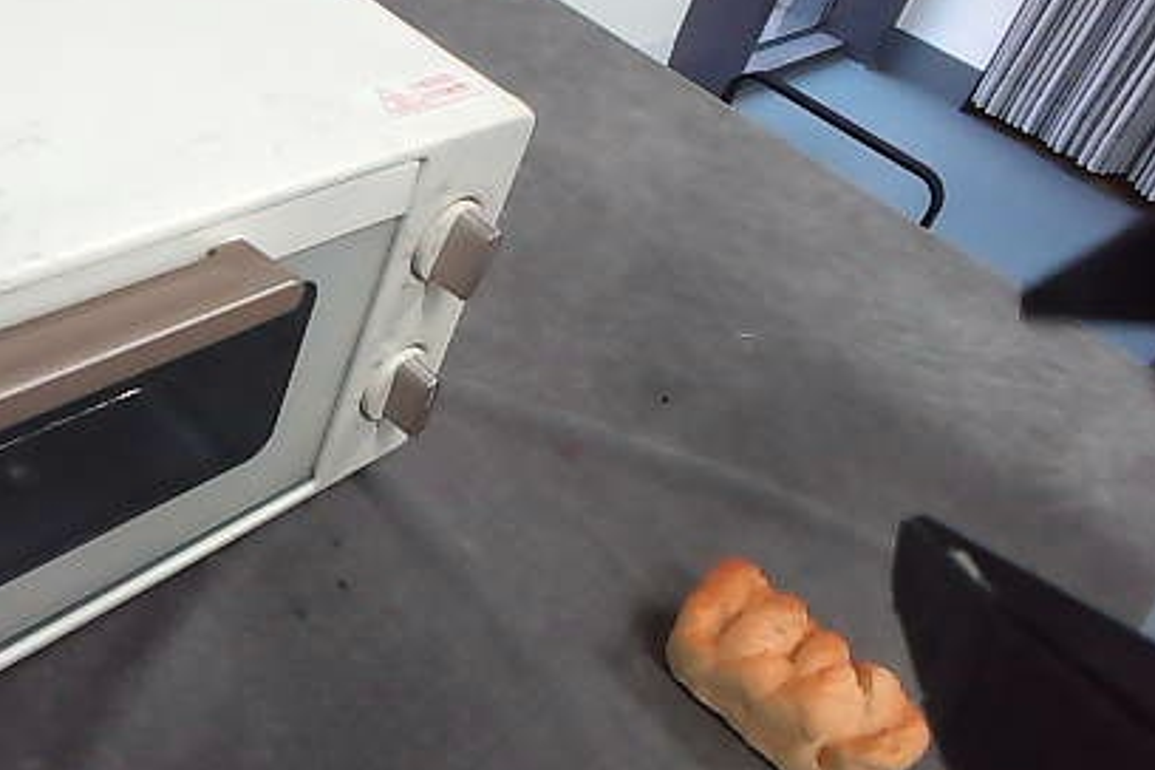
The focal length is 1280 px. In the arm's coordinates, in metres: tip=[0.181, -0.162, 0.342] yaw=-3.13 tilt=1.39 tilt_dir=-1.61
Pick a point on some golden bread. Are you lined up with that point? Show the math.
Golden bread: at (796, 680)
Where the gripper would land if lowered straight down: below the image
Error right in the image ~ 0.219 m
Error up in the image ~ 0.261 m
Image right, in the arm's axes = (cos(yaw), sin(yaw)) = (cos(-3.13), sin(-3.13)) = (-1.000, -0.012)
Image up, in the arm's axes = (-sin(yaw), cos(yaw)) = (0.012, -1.000)
Move = error right * image right + error up * image up = 0.219 * (-1.000, -0.012) + 0.261 * (0.012, -1.000) = (-0.216, -0.264) m
New position = tip + move = (0.181, -0.162) + (-0.216, -0.264) = (-0.035, -0.426) m
Distance to move = sqrt((-0.216)**2 + (-0.264)**2) = 0.341 m
Lined up (within 0.02 m)? 0.341 >= 0.02, so no
